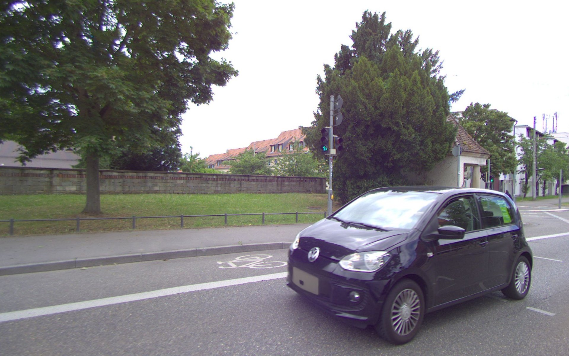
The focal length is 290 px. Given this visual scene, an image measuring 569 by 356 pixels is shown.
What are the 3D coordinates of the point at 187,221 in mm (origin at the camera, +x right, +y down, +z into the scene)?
(-2867, 1149, 8414)

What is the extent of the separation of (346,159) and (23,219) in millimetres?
11594

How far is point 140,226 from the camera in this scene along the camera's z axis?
292 inches

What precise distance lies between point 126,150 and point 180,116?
6.91m

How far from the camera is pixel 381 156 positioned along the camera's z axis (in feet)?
46.7

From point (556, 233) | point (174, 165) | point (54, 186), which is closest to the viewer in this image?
point (556, 233)

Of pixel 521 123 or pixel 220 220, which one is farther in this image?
pixel 521 123

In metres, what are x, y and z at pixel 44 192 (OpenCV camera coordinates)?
(-10.32, 0.50, 12.41)

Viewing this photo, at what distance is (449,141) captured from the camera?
47.4 feet

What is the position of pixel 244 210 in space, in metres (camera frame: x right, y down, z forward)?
(-1.64, 1.13, 11.41)

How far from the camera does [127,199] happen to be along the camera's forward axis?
40.1ft

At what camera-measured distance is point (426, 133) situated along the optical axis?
12811 millimetres

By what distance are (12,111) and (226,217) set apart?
692cm

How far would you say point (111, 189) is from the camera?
15.6 meters

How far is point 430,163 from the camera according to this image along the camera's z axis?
43.6 feet

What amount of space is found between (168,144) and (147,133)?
32.2 feet

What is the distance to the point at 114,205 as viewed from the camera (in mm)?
10772

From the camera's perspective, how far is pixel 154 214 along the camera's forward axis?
9358 mm

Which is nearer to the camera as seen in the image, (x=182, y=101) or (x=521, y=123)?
(x=182, y=101)

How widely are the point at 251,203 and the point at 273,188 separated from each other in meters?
8.11

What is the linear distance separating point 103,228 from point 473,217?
756 centimetres

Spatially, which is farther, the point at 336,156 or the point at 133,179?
the point at 133,179

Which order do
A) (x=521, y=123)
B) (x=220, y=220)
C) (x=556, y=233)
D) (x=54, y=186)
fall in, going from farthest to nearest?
(x=521, y=123) → (x=54, y=186) → (x=556, y=233) → (x=220, y=220)
